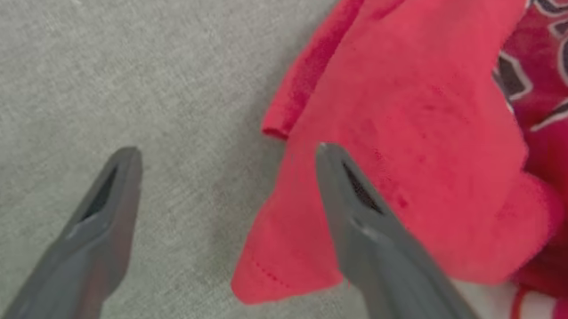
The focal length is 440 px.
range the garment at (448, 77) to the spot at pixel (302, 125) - 5.0 cm
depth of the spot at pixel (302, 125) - 15.7 cm
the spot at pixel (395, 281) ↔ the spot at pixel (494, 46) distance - 11.1 cm
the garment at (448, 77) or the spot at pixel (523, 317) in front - the garment at (448, 77)
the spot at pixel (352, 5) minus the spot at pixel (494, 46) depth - 4.5 cm
